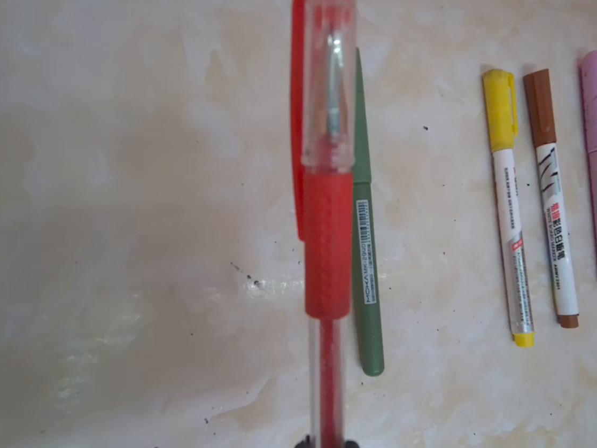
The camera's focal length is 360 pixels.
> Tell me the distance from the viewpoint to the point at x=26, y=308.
about 12.8 cm
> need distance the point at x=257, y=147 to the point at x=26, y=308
about 10.0 cm
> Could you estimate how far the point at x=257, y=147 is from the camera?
about 15.9 cm
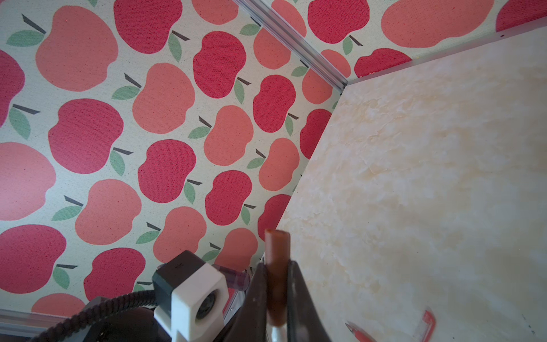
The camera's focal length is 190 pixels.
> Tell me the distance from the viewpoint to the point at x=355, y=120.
about 54.3 cm
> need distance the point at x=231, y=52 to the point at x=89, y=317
about 62.4 cm
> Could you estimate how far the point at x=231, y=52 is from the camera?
about 59.2 cm
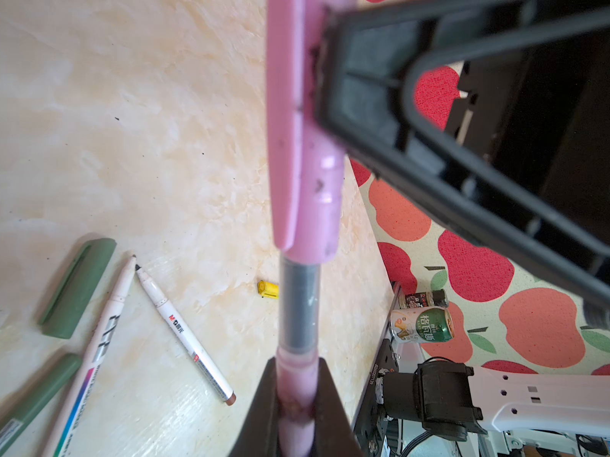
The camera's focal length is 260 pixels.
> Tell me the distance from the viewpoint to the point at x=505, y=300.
about 61.2 cm
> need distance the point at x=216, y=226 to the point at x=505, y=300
about 67.3 cm
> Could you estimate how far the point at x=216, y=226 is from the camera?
about 25.0 cm
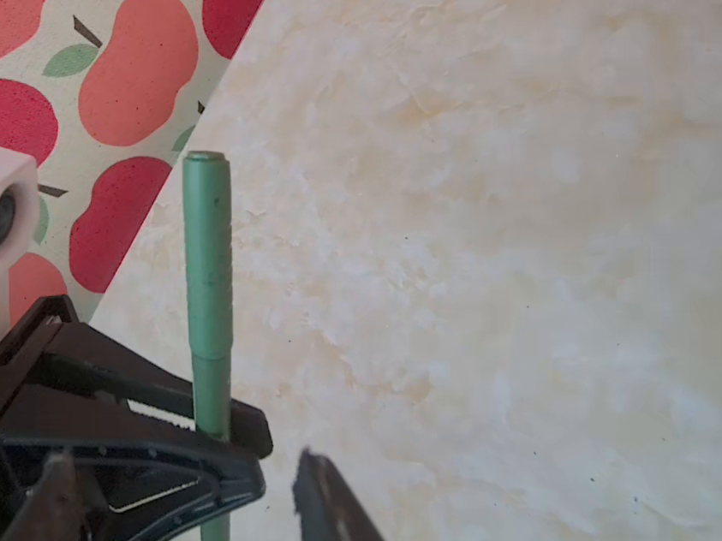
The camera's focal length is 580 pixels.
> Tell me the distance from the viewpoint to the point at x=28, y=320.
about 21.1 cm
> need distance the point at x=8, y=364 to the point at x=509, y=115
about 38.0 cm
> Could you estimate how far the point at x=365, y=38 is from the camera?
about 54.5 cm
